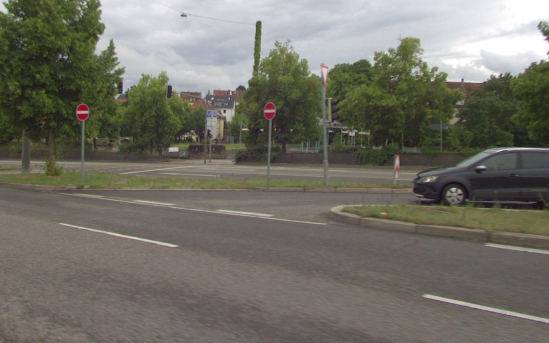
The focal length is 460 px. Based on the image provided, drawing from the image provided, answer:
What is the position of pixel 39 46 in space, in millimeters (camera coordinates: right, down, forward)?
(-9481, -4904, 17276)

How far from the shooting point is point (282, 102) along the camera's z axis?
114 ft

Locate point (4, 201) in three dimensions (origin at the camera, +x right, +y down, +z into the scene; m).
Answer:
(-7.46, 0.84, 11.99)

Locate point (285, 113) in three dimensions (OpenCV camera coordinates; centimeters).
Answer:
(83, -439, 3580)

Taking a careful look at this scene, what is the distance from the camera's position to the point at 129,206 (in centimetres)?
1152

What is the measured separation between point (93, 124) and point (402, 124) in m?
20.2

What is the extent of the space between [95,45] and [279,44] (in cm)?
1865

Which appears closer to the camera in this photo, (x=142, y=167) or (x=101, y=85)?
(x=101, y=85)

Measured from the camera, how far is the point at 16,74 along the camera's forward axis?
17308 mm

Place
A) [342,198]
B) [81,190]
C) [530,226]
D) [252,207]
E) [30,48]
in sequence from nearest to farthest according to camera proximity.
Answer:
[530,226]
[252,207]
[342,198]
[81,190]
[30,48]

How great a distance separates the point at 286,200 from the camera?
13186mm

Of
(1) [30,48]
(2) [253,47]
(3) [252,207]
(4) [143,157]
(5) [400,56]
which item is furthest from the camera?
(4) [143,157]

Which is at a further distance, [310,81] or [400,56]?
[310,81]

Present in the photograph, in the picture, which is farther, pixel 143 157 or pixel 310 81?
pixel 143 157

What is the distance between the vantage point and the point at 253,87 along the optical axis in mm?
34662

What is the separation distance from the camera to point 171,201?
12479 mm

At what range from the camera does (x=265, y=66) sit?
117 feet

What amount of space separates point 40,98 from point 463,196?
50.0 feet

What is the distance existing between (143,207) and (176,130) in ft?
111

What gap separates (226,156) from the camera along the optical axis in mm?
47020

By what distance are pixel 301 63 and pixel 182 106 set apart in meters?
15.4

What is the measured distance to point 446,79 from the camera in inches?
1209

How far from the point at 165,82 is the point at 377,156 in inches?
924
